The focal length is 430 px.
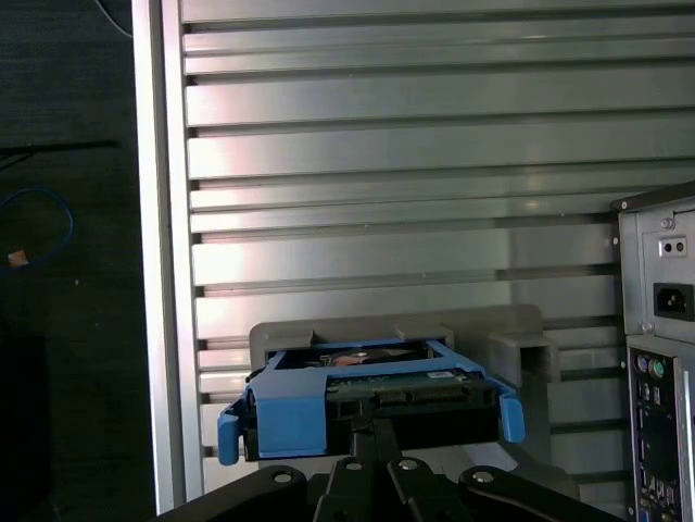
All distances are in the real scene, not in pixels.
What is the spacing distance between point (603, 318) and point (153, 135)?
1.211ft

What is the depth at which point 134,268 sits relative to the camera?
3.750ft

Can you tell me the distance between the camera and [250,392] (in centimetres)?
18.4

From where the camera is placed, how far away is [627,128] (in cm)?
33.0

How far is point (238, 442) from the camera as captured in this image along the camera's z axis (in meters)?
0.160

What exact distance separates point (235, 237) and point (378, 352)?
14.1cm

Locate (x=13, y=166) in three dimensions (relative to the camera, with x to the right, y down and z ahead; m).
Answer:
(-0.906, -0.269, 1.150)

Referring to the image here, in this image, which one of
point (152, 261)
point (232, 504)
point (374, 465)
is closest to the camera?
point (232, 504)

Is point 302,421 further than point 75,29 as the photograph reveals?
No

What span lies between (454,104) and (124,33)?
1209 mm

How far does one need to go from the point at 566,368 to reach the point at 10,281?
1.343m

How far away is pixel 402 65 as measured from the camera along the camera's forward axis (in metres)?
0.326

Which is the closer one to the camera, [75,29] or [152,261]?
[152,261]

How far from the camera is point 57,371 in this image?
3.701ft

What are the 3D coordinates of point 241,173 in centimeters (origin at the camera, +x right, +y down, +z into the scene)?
(-8.0, -7.0, 32.2)

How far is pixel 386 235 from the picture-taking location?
32.4 cm

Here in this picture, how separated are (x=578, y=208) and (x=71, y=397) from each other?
1.273 metres

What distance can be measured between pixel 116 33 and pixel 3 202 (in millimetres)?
554

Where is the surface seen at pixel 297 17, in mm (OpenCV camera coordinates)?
(-39, -189, 324)

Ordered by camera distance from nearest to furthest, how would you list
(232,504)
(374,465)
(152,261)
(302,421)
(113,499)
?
(232,504) < (374,465) < (302,421) < (152,261) < (113,499)

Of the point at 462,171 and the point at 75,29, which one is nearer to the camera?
the point at 462,171

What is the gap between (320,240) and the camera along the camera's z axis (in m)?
0.322

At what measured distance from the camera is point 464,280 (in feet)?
1.067
